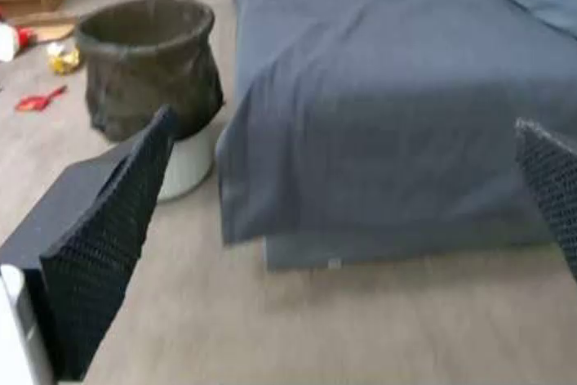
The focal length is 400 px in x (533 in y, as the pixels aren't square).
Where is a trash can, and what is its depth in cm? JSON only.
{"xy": [151, 78], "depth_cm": 68.6}
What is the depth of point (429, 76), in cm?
55.4
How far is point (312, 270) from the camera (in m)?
0.683
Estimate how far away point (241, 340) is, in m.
0.590
